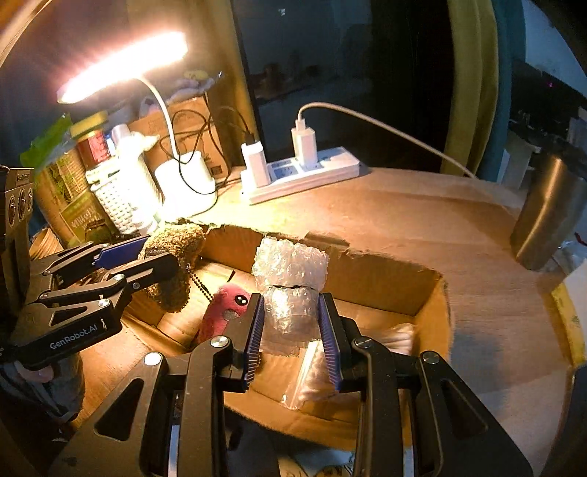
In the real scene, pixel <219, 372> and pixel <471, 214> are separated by 361 millimetres, point to point.
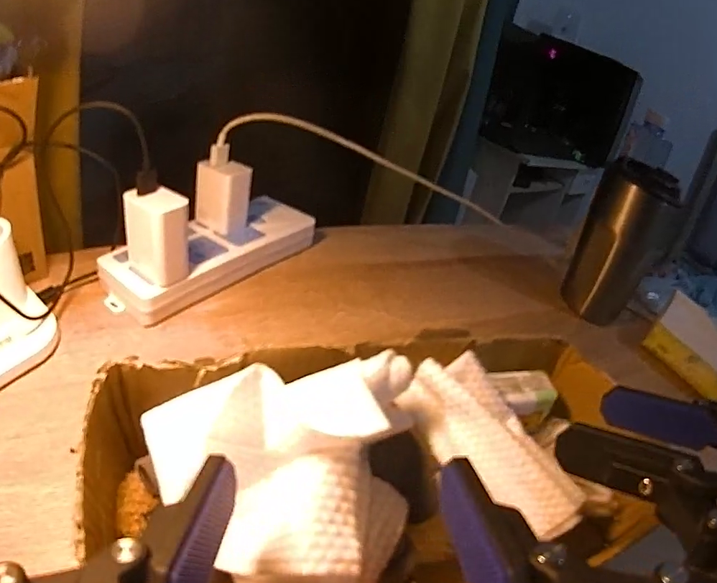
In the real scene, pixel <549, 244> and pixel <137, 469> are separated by 561 millimetres, point to point.
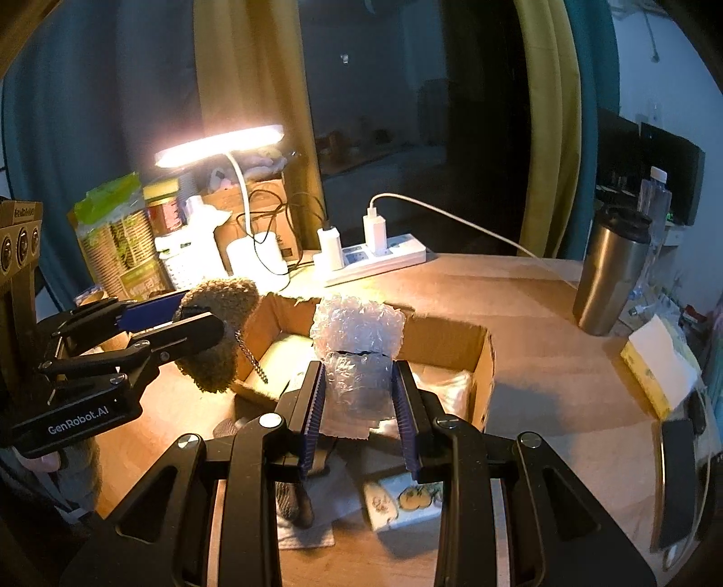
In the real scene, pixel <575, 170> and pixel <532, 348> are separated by 758 millimetres, point to point.
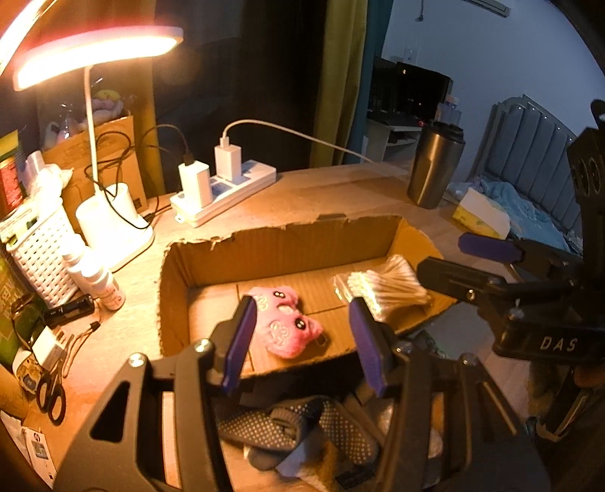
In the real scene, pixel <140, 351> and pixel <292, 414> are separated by 163 millimetres, point to point.
